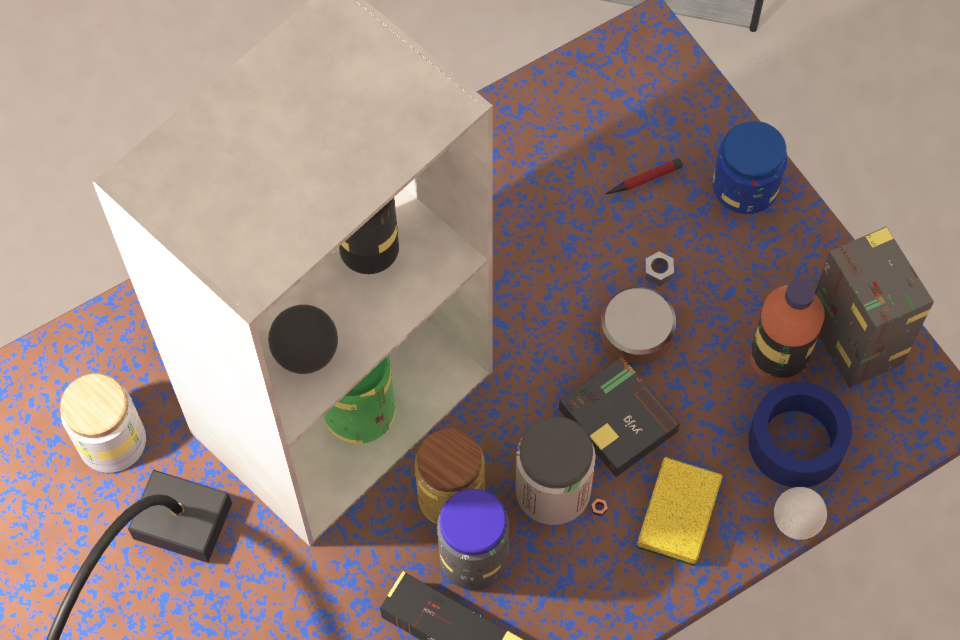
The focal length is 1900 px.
object width the sponge at (679, 511): 0.06 m
max dimension of the sponge at (679, 511): 0.11 m
breadth of the jar at (750, 167): 0.08 m
true length of the jar at (750, 167): 0.11 m
depth reading for the sponge at (679, 511): 2.07 m
